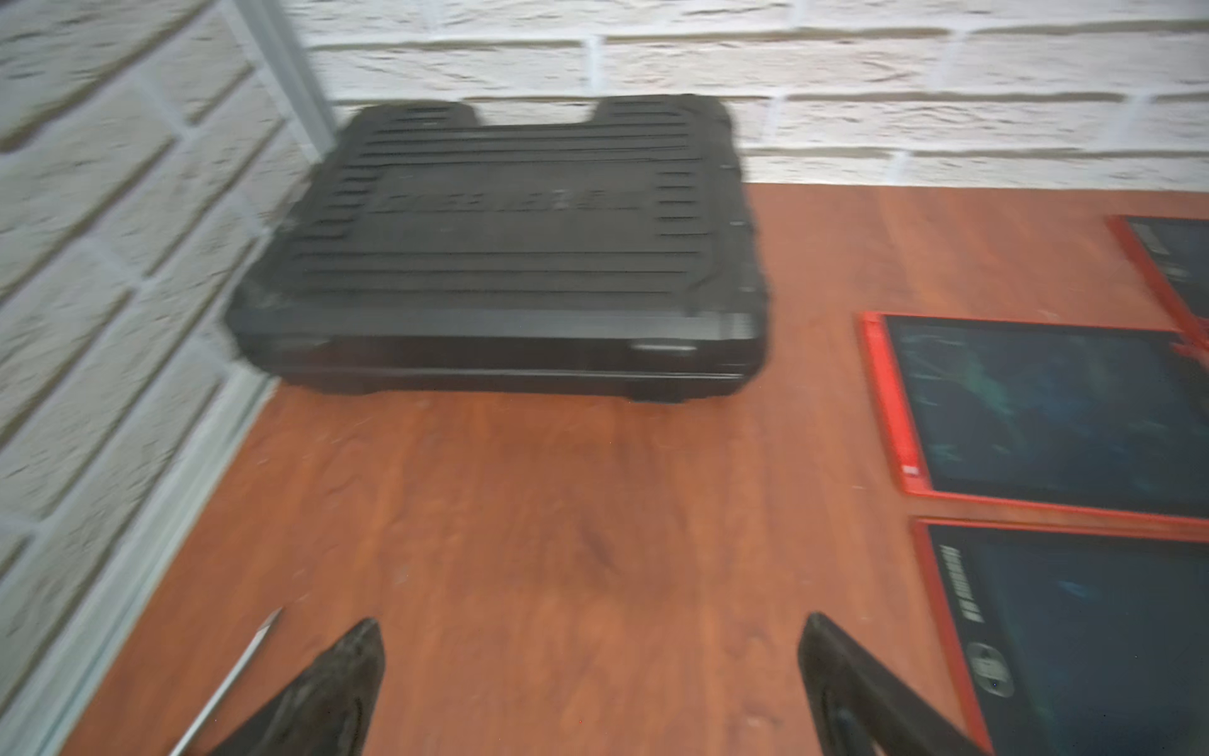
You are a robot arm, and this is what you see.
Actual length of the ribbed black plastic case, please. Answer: close to 13.8 inches
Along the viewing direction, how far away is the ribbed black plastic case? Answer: Somewhere near 11.6 inches.
